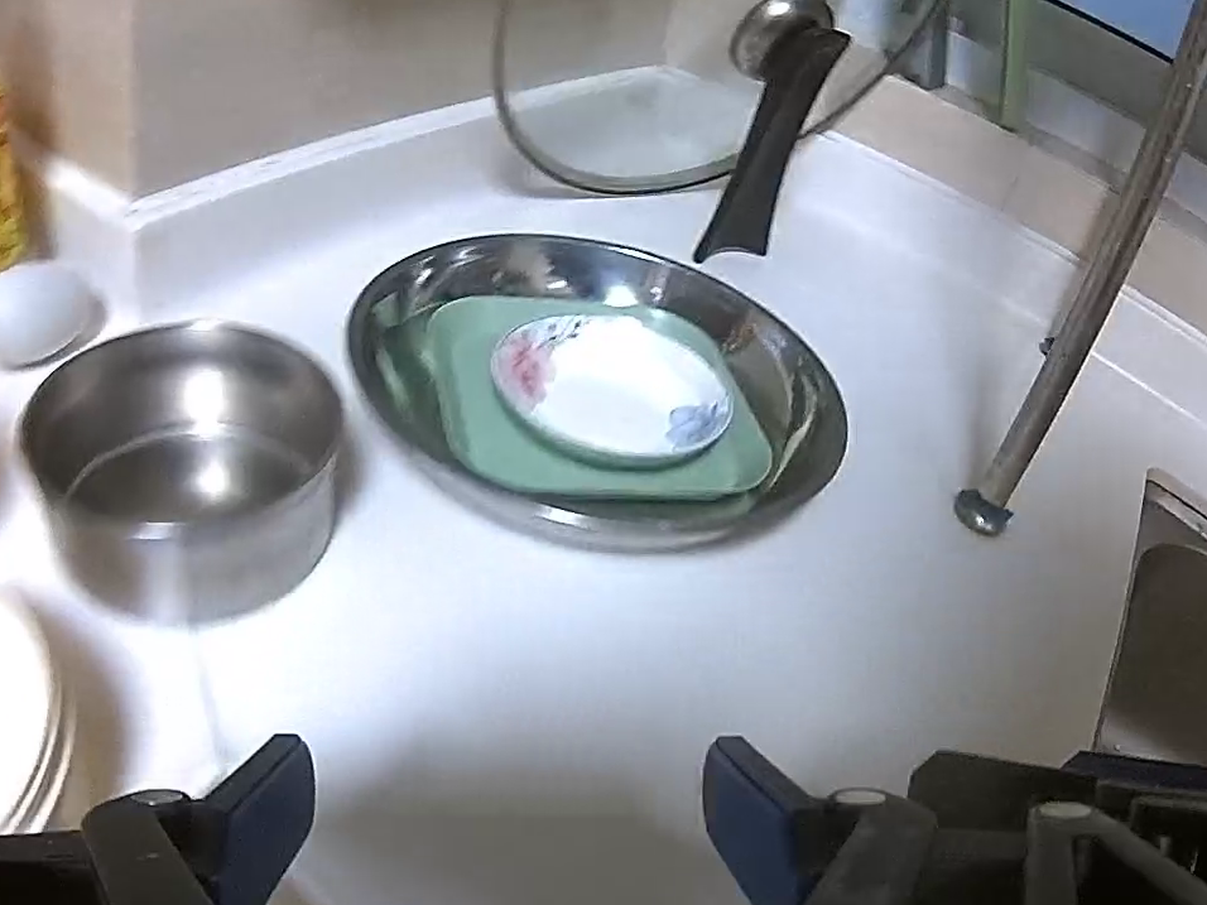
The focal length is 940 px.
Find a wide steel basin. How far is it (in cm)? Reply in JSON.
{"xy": [801, 408], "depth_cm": 39.0}
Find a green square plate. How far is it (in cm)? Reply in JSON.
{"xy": [466, 383], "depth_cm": 40.2}
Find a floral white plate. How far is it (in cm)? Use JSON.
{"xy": [611, 389], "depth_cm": 41.5}
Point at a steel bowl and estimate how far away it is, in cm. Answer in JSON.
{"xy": [182, 465], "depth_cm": 34.8}
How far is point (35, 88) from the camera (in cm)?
39.2
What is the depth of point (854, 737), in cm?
30.5
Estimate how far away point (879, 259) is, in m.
0.603
